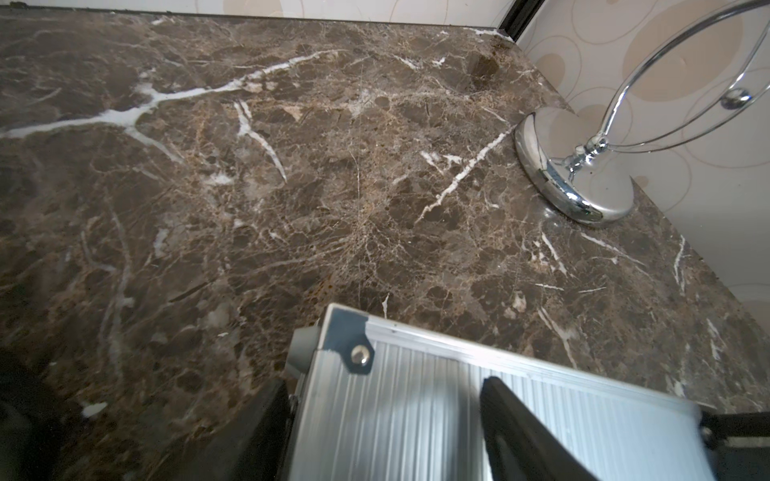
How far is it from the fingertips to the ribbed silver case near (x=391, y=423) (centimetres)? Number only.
1.1
